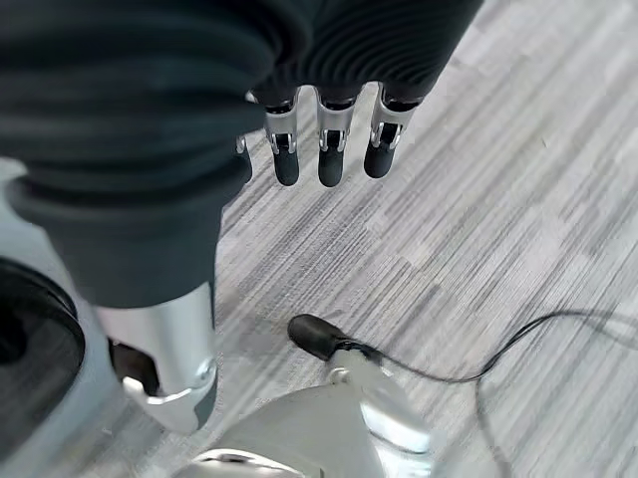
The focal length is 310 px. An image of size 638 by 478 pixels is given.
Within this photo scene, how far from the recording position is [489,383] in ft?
2.009

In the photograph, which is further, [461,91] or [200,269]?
[461,91]

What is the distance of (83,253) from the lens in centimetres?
5.3

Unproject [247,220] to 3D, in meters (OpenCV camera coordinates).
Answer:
(-0.110, -0.065, 0.618)

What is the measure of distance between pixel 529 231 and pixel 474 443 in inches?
17.11

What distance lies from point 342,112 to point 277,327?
48.8 centimetres

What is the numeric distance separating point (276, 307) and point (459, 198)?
43.4cm

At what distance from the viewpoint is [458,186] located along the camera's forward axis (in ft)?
2.144

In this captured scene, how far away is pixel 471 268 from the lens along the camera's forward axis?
628 mm

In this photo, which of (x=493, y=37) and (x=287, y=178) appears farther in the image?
(x=493, y=37)

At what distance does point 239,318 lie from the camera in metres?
0.588

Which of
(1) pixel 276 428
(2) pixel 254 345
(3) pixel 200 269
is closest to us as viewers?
(3) pixel 200 269

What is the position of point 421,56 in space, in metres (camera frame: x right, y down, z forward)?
(0.029, -0.049, 0.078)

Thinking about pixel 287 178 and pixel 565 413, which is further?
pixel 565 413

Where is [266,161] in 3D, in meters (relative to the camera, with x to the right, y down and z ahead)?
(-0.075, -0.187, 0.641)

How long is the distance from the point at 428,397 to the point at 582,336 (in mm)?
338

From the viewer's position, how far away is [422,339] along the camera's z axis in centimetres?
60.4

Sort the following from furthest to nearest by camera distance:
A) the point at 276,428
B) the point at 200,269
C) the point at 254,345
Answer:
the point at 254,345
the point at 276,428
the point at 200,269

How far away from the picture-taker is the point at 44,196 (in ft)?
0.159

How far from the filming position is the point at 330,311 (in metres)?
0.598

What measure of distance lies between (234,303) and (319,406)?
39.5 cm

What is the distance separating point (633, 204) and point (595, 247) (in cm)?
14.4

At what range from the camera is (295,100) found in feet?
0.446
